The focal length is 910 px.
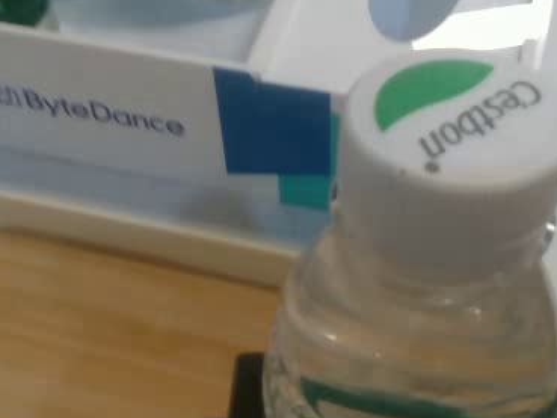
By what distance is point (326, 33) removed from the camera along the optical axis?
369mm

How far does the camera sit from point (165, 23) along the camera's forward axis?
1.597ft

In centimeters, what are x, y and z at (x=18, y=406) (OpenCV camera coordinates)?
(-10.1, 7.7, 35.1)

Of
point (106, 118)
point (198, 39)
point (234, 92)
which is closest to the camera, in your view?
point (234, 92)

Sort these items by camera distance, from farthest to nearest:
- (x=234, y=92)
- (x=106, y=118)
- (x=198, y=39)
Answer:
(x=198, y=39), (x=106, y=118), (x=234, y=92)

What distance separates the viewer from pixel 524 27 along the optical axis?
14.59 inches

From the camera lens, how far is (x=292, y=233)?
0.400m

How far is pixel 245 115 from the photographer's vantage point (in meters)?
0.371

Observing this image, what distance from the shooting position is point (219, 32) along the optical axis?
481 millimetres

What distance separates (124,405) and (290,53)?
15.2 centimetres

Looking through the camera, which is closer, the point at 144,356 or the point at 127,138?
the point at 144,356

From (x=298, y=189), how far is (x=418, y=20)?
3.39 inches

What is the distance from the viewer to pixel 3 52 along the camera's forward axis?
380 mm

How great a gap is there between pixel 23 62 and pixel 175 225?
9.4 centimetres

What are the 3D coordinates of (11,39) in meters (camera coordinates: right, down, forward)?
(-0.110, -0.069, 0.373)

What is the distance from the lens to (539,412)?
0.508ft

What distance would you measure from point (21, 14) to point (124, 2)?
85 mm

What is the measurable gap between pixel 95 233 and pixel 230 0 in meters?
0.163

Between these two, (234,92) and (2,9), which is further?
(2,9)

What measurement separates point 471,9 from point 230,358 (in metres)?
0.171

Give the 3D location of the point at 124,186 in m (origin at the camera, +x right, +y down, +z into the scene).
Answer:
(-0.071, -0.011, 0.420)

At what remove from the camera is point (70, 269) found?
390mm

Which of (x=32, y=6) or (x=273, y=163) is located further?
(x=32, y=6)
